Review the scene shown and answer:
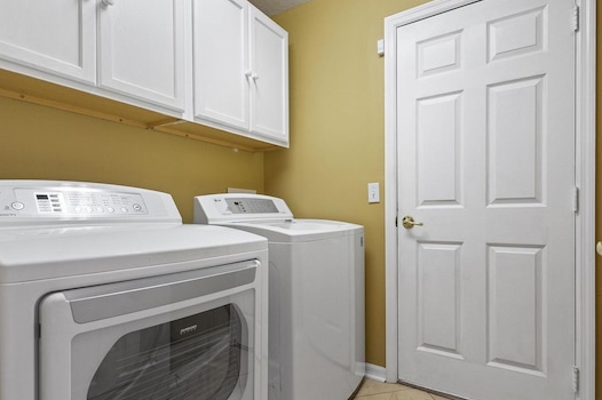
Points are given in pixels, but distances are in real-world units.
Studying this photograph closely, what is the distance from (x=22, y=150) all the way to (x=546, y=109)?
2.23m

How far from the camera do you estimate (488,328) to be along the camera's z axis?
1594 millimetres

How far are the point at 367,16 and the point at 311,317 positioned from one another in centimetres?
179

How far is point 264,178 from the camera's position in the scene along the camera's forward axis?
8.19 feet

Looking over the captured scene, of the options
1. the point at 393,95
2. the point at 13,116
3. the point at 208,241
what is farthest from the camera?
the point at 393,95

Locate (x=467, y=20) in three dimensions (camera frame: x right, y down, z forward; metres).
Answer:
(0.87, -0.93, 1.70)

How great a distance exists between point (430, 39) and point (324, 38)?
2.37ft

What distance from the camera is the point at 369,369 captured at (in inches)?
76.6

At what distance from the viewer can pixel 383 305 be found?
193 centimetres

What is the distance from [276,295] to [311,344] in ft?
0.91

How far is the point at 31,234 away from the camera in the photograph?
2.88ft

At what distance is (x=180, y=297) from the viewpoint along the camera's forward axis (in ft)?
2.81

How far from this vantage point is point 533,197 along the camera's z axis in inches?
59.1

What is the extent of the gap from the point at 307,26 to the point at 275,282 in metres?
1.79

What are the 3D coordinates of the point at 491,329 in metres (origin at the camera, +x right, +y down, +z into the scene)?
(0.97, 0.66, 1.59)

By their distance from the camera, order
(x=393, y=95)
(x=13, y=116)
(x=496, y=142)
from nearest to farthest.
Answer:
(x=13, y=116), (x=496, y=142), (x=393, y=95)

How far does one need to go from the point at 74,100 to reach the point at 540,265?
84.9 inches

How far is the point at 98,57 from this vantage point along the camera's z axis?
1.27 metres

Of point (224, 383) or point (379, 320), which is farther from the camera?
point (379, 320)

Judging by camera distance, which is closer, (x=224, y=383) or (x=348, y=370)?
(x=224, y=383)

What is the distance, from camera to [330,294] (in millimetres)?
1551

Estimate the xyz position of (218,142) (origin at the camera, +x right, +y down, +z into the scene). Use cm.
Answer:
(-52, -36, 213)

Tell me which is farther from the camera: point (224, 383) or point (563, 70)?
point (563, 70)
